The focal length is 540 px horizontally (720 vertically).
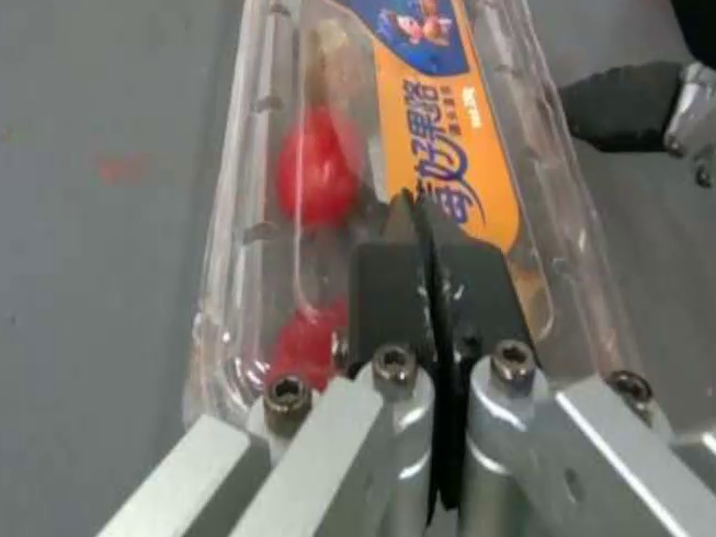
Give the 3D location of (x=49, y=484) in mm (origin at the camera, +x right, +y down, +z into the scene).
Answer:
(-67, 35, 119)

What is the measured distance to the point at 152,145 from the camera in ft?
0.558

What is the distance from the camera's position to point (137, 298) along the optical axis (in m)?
0.144

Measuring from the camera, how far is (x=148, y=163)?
16.6 centimetres

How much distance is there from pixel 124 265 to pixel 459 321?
9.4 centimetres

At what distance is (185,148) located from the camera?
0.567 feet

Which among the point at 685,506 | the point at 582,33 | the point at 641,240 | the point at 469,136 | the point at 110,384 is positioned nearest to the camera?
the point at 685,506

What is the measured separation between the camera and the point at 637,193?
220mm

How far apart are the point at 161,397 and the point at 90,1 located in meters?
0.126

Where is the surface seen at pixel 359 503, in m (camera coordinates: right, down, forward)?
(0.000, 0.026, 0.081)

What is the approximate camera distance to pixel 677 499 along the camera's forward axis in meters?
0.069

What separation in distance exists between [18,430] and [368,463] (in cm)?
8.8

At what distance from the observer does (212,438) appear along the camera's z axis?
0.272ft

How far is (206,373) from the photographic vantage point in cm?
14.0

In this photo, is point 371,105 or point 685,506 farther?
point 371,105

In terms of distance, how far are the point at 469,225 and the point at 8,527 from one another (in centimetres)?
11.7

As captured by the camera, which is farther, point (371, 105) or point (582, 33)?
point (582, 33)
